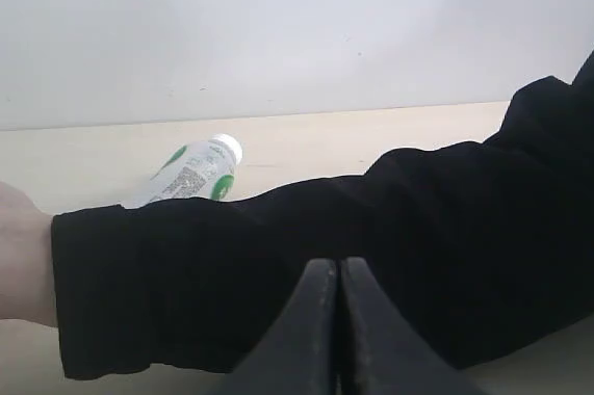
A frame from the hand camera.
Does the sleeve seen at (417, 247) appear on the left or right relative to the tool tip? right
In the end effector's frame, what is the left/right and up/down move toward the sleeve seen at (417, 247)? It's 4.5 cm right and 6.6 cm down in the gripper's frame.
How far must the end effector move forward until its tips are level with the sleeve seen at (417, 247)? 13.3 cm along the approach axis.
